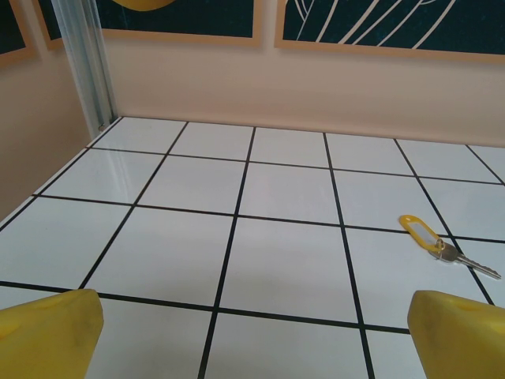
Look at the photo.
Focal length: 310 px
Estimate from the photo: is the yellow plastic tag more than 20 centimetres from the gripper's fingertips in a straight line? Answer yes or no.
Answer:
yes
hey, is the gripper to the right of the small silvery key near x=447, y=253 right now? Answer yes or no.
Answer:
no
